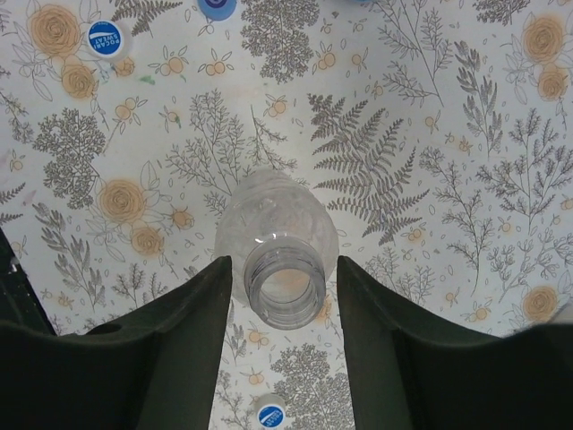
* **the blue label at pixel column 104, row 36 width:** 1.0 inches
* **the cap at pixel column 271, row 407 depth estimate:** 13.9 inches
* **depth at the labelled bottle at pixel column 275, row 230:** 5.6 inches
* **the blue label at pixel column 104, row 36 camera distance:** 10.8 inches
